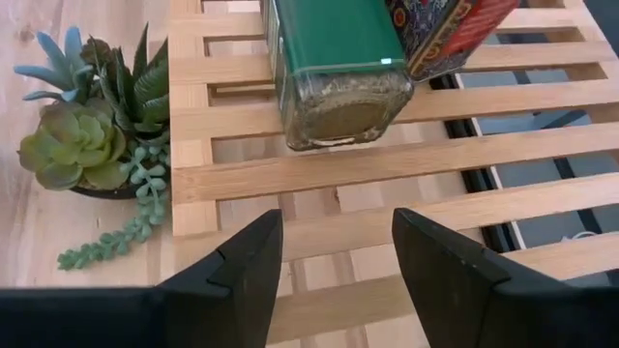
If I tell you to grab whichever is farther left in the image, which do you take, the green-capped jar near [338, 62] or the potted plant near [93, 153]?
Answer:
the potted plant
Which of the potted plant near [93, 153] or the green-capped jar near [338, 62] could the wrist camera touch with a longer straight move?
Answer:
the potted plant
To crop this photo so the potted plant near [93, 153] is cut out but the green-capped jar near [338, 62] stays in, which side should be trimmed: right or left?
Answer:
left
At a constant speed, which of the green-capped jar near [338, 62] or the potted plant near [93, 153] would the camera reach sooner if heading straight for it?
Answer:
the green-capped jar
